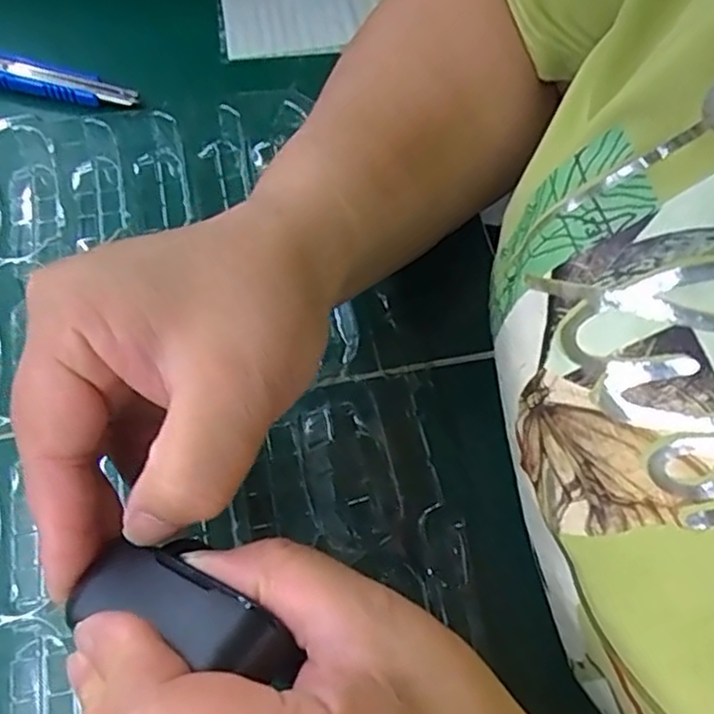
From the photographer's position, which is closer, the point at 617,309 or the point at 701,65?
the point at 701,65

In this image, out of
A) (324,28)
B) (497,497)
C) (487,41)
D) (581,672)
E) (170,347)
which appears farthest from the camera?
(324,28)

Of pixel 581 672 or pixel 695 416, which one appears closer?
pixel 695 416

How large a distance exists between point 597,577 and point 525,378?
0.068 metres

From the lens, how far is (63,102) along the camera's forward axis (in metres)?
0.378

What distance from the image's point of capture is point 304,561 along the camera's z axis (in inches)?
7.04

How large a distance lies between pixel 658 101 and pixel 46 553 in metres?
0.211

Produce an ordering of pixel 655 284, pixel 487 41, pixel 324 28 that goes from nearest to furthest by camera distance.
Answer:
1. pixel 655 284
2. pixel 487 41
3. pixel 324 28

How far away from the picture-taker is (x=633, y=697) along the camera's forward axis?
0.658ft

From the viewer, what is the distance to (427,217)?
0.273 meters

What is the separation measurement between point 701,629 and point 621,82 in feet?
0.561

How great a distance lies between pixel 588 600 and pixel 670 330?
3.31 inches

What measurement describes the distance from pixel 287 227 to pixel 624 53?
0.126 meters

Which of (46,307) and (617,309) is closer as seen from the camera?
(46,307)

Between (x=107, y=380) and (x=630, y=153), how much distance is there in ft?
0.530

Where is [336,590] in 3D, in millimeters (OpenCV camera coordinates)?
(-5, 60, 174)

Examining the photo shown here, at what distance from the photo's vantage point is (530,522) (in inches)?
10.08

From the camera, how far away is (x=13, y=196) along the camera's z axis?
34.8cm

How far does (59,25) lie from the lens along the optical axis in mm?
456

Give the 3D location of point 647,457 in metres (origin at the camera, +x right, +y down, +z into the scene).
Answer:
(0.083, 0.029, 0.203)

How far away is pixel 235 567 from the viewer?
0.182 metres

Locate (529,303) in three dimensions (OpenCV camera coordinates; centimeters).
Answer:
(5.7, -1.8, 23.6)

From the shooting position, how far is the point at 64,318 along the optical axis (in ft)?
0.585
